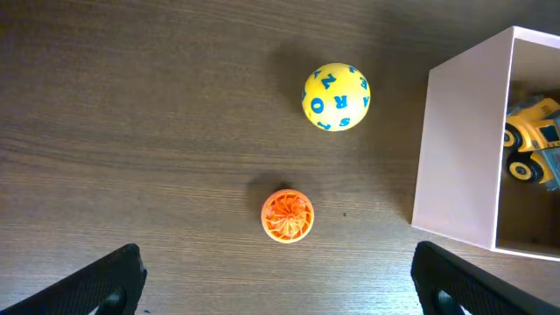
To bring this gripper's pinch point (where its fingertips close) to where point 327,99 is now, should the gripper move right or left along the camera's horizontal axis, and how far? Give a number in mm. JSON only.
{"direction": "right", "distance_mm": 43}

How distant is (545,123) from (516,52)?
8.8cm

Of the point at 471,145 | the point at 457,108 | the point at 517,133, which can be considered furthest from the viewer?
the point at 517,133

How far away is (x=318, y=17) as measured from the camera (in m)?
0.321

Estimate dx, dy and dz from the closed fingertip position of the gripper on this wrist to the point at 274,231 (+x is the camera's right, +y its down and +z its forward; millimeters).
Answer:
(-5, 37, 180)

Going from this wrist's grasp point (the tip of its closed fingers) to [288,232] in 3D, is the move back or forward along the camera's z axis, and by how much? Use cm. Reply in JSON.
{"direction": "forward", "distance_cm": 18.1}

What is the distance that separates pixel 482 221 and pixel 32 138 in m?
0.411

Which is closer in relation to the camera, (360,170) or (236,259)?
(236,259)

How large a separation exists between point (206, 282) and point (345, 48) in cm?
29.4

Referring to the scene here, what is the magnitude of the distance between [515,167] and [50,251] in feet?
1.640

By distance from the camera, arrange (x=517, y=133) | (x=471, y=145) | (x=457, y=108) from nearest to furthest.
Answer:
(x=471, y=145) → (x=457, y=108) → (x=517, y=133)

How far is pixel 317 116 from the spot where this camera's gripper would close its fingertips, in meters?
0.191

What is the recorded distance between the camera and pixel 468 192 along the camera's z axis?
0.248 metres

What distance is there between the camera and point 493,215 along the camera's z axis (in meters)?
0.220

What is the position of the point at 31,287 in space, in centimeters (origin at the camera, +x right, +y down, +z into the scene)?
(-23.3, 12.1, 26.2)

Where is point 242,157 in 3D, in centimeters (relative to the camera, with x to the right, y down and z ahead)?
(-4.0, -0.1, 29.9)

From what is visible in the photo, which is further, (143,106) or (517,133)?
(517,133)

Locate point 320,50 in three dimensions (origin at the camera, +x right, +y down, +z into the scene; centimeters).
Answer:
(4.5, -12.1, 31.9)

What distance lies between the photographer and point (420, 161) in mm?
323

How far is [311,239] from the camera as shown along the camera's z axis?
0.304 metres

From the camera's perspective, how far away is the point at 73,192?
0.895 ft

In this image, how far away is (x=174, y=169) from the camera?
0.288 metres

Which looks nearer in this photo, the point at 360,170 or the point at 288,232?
the point at 288,232

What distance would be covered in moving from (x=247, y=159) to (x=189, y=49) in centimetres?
13.1

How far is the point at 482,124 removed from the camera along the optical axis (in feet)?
0.805

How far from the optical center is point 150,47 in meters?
0.292

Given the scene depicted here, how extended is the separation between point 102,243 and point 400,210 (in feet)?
1.027
